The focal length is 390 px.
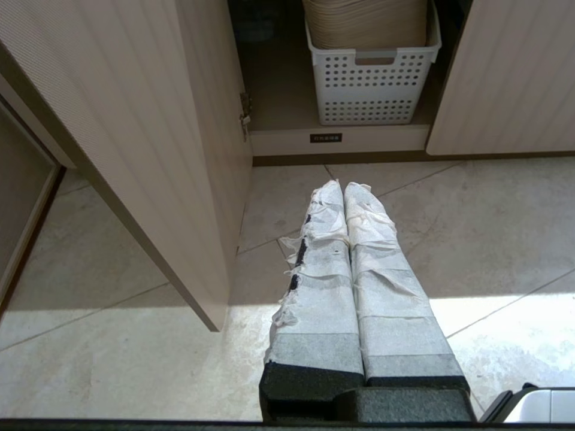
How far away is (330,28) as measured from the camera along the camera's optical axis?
0.738 m

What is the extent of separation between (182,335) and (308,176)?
453 millimetres

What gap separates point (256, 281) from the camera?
2.628ft

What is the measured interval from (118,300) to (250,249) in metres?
0.280

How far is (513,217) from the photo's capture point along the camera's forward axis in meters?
0.837

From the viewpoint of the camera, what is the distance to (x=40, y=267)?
0.854 metres

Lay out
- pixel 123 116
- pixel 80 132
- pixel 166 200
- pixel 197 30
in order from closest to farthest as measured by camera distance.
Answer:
pixel 80 132 < pixel 123 116 < pixel 166 200 < pixel 197 30

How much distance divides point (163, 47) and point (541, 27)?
60.0 cm

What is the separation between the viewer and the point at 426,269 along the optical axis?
2.579 feet

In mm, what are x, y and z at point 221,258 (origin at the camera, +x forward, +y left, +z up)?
(681, 112, -74)

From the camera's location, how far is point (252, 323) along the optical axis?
2.465ft

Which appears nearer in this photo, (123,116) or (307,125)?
(123,116)

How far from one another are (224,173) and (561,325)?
68.3cm

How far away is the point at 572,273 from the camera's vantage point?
29.62 inches

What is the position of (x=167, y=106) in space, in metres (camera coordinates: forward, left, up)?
(0.435, 0.130, 0.119)

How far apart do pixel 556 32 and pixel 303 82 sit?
1.808 ft

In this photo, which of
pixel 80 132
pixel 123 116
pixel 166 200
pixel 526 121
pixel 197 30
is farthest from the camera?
pixel 526 121

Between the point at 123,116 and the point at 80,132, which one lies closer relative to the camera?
the point at 80,132

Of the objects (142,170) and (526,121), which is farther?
(526,121)

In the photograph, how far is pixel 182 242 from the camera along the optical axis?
0.492 metres

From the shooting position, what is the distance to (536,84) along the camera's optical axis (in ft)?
2.347

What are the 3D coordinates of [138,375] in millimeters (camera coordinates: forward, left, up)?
(714, 267, -288)

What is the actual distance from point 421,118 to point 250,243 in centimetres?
48.8
